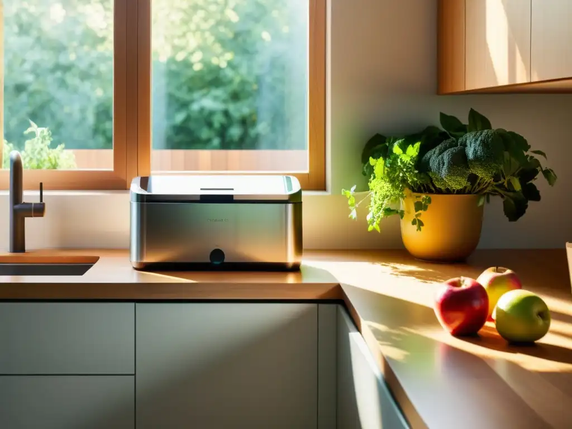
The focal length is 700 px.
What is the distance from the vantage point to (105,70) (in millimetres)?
2365

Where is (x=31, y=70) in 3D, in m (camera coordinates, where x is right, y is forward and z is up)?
(-0.87, 2.38, 0.49)

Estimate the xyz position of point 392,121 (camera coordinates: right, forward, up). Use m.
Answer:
(0.35, 2.29, 0.31)

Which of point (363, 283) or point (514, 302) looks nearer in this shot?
point (514, 302)

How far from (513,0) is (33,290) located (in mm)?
1327

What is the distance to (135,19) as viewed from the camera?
232 centimetres

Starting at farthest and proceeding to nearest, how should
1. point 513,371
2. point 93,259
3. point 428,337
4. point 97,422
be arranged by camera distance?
point 93,259
point 97,422
point 428,337
point 513,371

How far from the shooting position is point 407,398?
0.93 m

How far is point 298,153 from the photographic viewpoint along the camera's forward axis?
2.40 metres

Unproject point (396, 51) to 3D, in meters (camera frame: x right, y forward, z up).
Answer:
(0.36, 2.28, 0.54)

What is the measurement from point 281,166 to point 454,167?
740mm

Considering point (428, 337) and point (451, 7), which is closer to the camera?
point (428, 337)

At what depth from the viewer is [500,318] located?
1188 millimetres

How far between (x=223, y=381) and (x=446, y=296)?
26.1 inches

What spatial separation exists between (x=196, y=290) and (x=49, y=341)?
372 millimetres

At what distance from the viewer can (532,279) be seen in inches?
69.7

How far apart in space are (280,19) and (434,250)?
97 cm

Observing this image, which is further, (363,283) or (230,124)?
(230,124)

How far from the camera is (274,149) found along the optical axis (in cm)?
241

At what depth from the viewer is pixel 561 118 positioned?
2.32 meters

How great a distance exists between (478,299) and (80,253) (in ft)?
4.35

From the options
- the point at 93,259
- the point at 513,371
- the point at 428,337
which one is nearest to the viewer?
the point at 513,371

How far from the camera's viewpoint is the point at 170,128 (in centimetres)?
238
